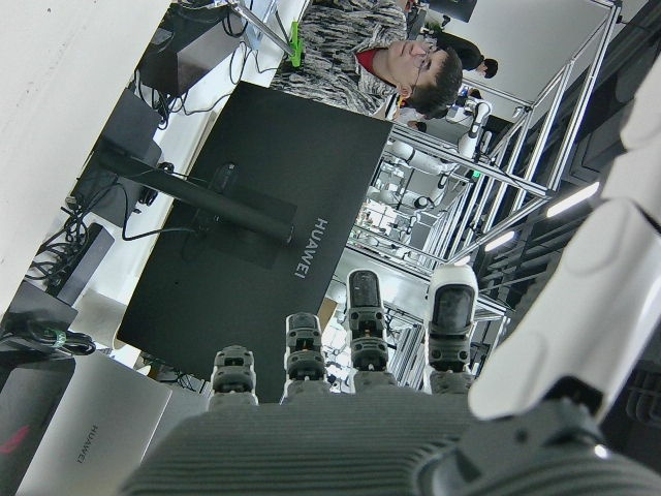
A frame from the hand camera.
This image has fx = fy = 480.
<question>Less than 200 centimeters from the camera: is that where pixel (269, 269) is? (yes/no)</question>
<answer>yes</answer>
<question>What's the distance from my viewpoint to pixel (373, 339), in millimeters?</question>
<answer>Around 209 millimeters.</answer>
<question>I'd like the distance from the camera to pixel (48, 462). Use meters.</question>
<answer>About 0.75 meters from the camera.</answer>
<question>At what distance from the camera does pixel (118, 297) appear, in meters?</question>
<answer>It's 0.85 meters away.</answer>
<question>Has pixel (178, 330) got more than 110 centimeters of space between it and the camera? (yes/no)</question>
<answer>no</answer>
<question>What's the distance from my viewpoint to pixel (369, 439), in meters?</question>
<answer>Roughly 0.08 meters from the viewpoint.</answer>
